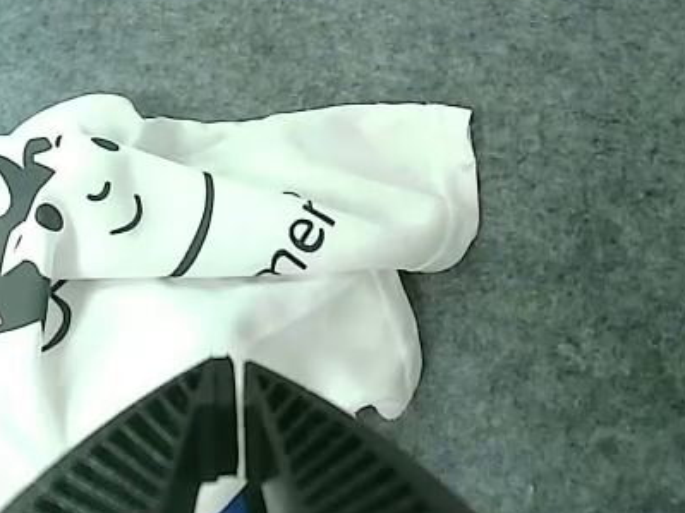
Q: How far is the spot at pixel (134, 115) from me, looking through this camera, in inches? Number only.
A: 11.6
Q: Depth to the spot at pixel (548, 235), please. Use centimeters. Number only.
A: 31.5
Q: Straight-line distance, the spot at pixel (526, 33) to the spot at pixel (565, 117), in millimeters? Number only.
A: 39
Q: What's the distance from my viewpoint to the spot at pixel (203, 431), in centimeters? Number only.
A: 11.9
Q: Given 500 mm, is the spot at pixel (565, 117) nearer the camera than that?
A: yep
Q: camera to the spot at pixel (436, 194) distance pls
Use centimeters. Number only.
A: 30.3
